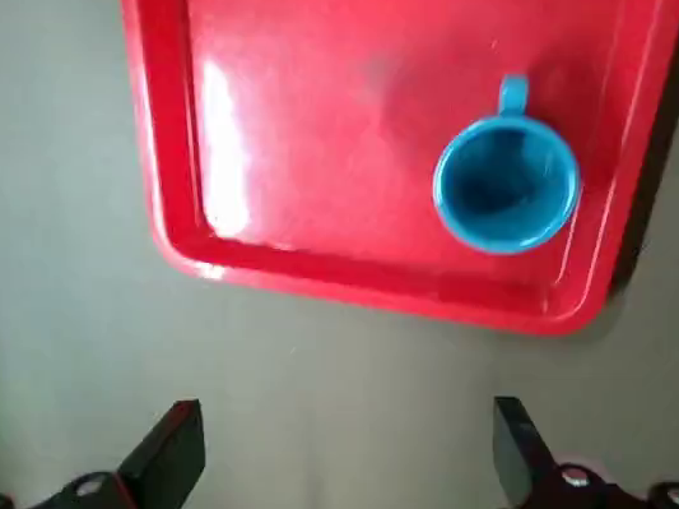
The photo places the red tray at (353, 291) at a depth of 36 centimetres.
